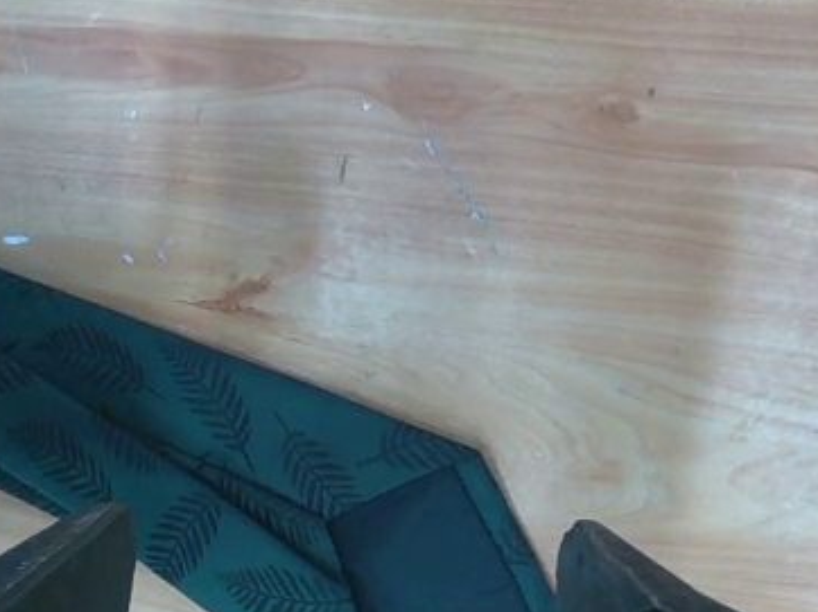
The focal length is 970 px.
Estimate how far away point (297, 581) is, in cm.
27.8
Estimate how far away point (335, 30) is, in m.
0.249
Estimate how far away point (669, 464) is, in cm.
24.8
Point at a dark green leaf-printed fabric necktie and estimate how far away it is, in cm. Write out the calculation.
Pixel: (324, 520)
Edges: (181, 588), (267, 370)
Size in pixels = sqrt((267 - 181)^2 + (588 - 370)^2) = 234 px
Physical size: about 7.0 cm
Depth = focal length * physical size / size in pixels = 970 * 7.0 / 234 = 29.0 cm
